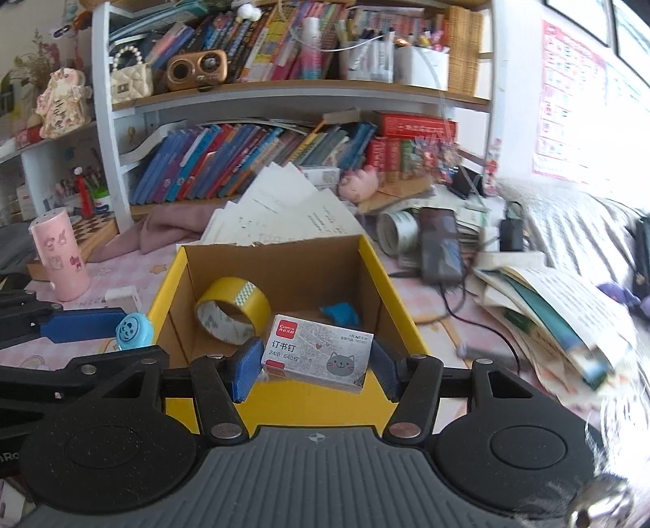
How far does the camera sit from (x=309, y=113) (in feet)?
2.559

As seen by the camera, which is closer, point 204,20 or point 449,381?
point 449,381

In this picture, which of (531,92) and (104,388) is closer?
(104,388)

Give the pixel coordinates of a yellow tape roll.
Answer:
(234, 311)

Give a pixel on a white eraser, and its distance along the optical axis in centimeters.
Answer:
(124, 299), 39.9 centimeters

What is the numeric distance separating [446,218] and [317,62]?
17.32 inches

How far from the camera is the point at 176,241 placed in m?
0.622

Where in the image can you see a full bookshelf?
(284, 94)

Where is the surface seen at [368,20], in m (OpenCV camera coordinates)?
(0.129, -0.607, 0.541)

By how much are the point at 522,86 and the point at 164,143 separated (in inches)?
47.76

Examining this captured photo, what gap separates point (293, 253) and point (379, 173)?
17.89 inches

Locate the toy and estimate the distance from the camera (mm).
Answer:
(134, 331), 143 mm

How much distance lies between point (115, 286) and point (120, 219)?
0.270 meters

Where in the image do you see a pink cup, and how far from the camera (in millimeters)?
[61,256], 401 millimeters

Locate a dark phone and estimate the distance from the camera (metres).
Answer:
(441, 248), 0.506 metres

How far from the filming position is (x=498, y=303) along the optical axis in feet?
1.262

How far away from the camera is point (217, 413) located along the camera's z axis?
2.42 inches

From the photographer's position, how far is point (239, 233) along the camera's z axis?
598mm

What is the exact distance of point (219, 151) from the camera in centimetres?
68.3

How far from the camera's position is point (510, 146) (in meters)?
0.899

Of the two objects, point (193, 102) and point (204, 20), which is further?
point (193, 102)

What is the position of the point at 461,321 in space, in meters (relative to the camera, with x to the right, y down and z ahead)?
(0.218, 0.076, 0.412)

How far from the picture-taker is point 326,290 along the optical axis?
1.379 feet
